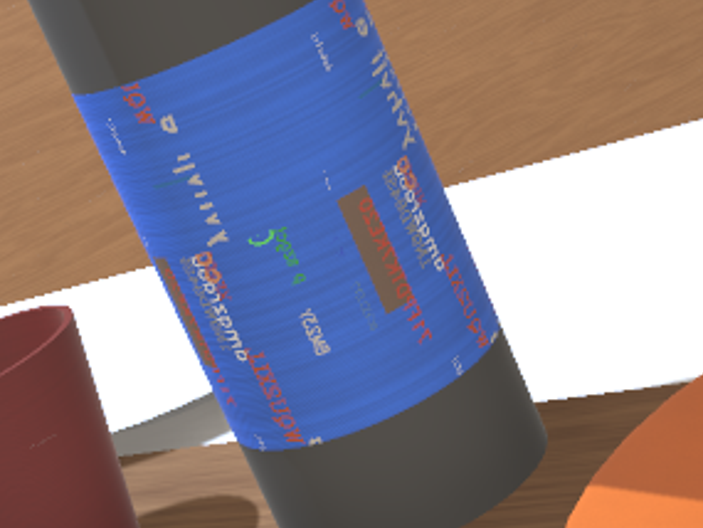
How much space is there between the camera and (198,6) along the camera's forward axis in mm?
503

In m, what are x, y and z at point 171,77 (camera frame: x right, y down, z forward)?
(-0.048, -0.050, 0.509)

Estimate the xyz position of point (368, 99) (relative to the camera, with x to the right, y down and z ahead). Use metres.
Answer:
(0.005, -0.046, 0.528)

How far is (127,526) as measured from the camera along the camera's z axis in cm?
62.8

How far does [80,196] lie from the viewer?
9.552 feet

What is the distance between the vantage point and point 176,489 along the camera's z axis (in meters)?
0.675

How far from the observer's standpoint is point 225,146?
1.685 ft

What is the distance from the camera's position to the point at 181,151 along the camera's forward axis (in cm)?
51.7

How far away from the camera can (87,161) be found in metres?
2.906

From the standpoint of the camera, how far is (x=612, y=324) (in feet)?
2.146

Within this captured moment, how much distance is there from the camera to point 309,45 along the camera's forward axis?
1.690ft
